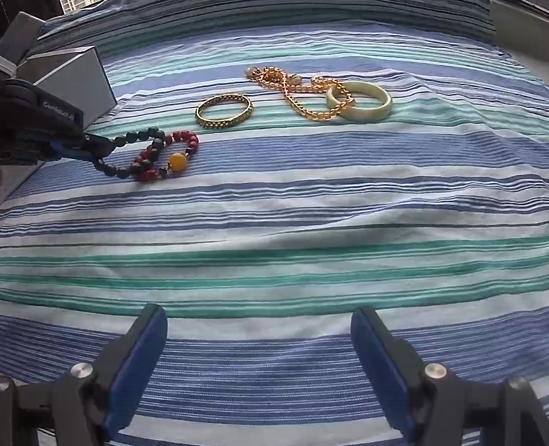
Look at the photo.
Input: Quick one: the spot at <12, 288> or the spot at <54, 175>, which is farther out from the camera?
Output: the spot at <54, 175>
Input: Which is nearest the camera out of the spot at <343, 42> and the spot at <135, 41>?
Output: the spot at <343, 42>
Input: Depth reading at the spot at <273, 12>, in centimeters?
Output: about 55.6 centimeters
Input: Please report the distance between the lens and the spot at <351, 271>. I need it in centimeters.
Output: about 20.3 centimeters
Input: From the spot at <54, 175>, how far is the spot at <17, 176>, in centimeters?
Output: about 6.4 centimeters
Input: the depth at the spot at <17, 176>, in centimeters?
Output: about 29.3 centimeters
